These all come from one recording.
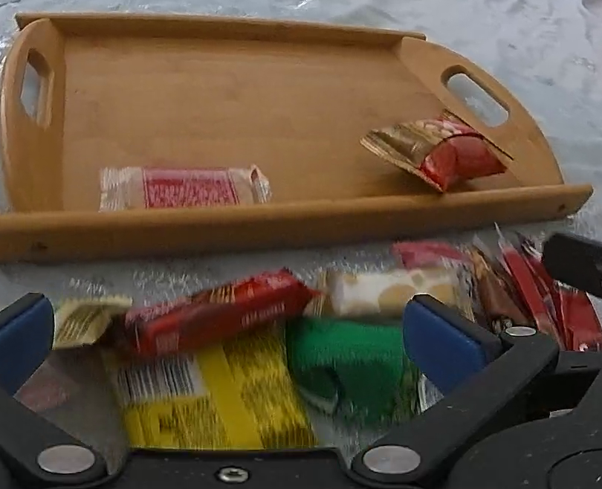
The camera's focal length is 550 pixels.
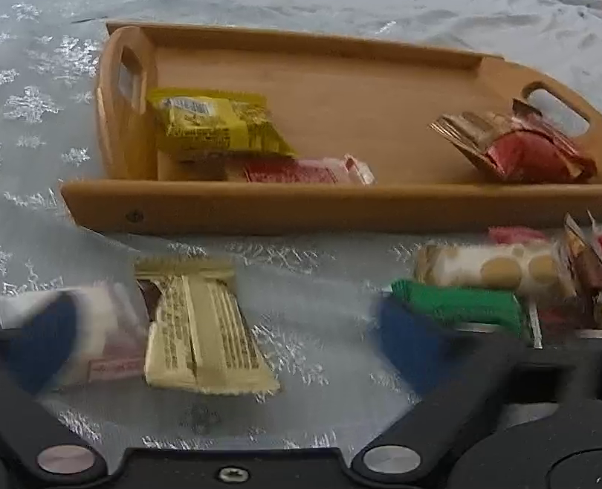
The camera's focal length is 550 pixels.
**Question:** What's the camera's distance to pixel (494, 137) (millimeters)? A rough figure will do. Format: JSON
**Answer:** {"result_mm": 295}

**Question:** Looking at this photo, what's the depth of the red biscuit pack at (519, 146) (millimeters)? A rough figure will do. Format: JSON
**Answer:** {"result_mm": 294}

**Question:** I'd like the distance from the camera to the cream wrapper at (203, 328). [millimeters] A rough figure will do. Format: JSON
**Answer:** {"result_mm": 180}

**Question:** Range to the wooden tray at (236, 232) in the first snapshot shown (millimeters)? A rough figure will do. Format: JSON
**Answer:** {"result_mm": 255}

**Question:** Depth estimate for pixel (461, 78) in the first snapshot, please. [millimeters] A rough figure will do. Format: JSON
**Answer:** {"result_mm": 473}

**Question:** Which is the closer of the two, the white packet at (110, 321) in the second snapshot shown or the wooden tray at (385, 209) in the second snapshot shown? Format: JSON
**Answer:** {"result": "white packet"}

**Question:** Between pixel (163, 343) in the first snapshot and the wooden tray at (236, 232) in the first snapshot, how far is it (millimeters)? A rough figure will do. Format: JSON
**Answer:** {"result_mm": 80}

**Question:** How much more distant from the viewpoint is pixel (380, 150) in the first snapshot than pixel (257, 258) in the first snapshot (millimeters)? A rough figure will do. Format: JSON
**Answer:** {"result_mm": 54}

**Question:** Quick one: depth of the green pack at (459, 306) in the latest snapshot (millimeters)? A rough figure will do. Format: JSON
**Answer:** {"result_mm": 200}

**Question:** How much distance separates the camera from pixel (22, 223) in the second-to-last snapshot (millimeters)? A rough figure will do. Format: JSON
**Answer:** {"result_mm": 214}

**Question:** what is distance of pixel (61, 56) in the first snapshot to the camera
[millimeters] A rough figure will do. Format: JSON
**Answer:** {"result_mm": 355}

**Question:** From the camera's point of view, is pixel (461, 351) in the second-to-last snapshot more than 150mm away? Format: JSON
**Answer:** {"result": false}

